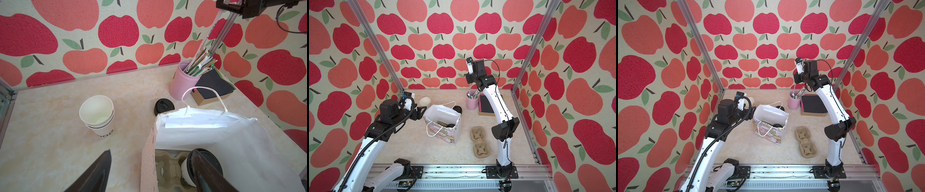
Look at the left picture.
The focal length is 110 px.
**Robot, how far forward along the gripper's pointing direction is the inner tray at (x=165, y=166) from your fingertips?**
15.4 centimeters

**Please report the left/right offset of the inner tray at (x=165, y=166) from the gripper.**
5.2 centimeters right

